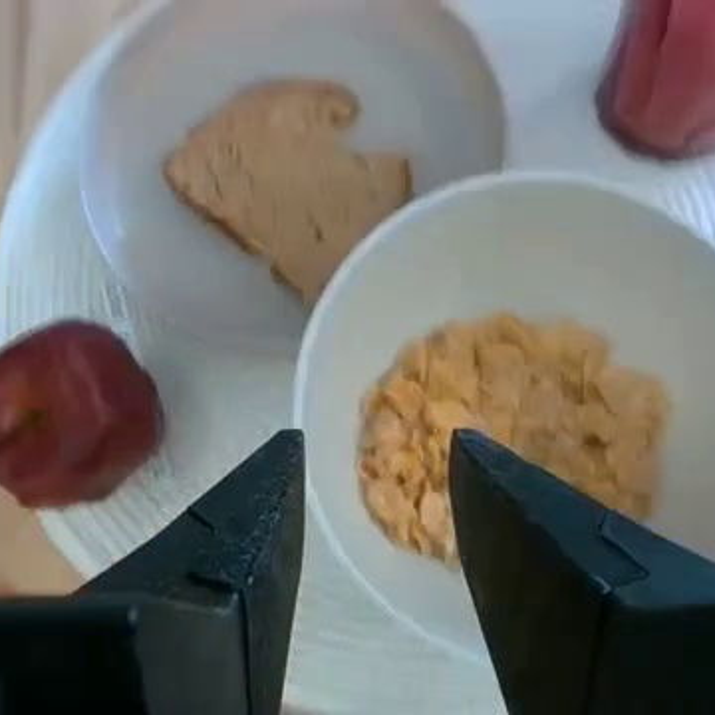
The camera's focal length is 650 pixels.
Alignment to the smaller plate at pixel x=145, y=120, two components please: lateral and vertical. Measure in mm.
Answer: 97 mm left; 54 mm up.
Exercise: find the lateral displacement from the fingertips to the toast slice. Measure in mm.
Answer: 31 mm left.
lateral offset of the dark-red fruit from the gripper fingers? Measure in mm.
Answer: 97 mm left.
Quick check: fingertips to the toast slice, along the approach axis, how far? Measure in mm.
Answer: ~195 mm.
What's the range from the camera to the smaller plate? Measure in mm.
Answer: ~300 mm.
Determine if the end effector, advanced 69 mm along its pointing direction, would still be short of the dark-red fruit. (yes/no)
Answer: Yes.
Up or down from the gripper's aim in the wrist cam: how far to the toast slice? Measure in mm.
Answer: 34 mm up.
